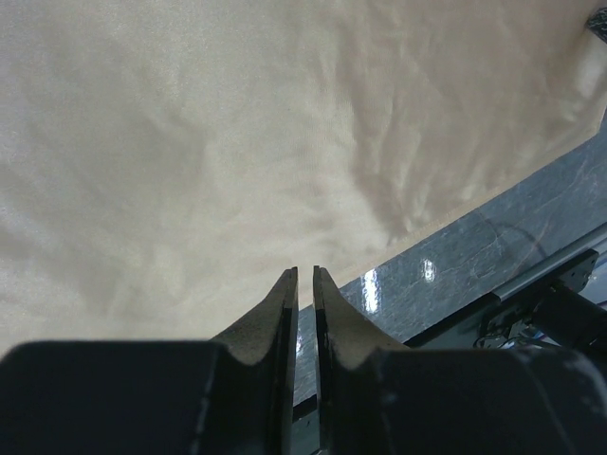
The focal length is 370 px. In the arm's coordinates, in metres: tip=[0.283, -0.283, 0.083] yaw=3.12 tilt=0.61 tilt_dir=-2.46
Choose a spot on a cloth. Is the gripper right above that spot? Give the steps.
Cloth: pixel (199, 149)
Spot straight below the gripper: (243, 206)
Error right in the picture ≈ -0.020 m
Error up in the picture ≈ 0.036 m
Picture right, in the arm's axes = (cos(yaw), sin(yaw)) = (cos(3.12), sin(3.12)) = (-1.000, 0.022)
Picture up, in the arm's axes = (-sin(yaw), cos(yaw)) = (-0.022, -1.000)
Move = error right × picture right + error up × picture up = -0.020 × (-1.000, 0.022) + 0.036 × (-0.022, -1.000) = (0.019, -0.036) m
Target = tip + move = (0.283, -0.283) + (0.019, -0.036) = (0.302, -0.319) m
Distance to move = √(0.019² + (-0.036)²) = 0.041 m
Lined up (within 0.02 m)? 0.041 ≥ 0.02, so no
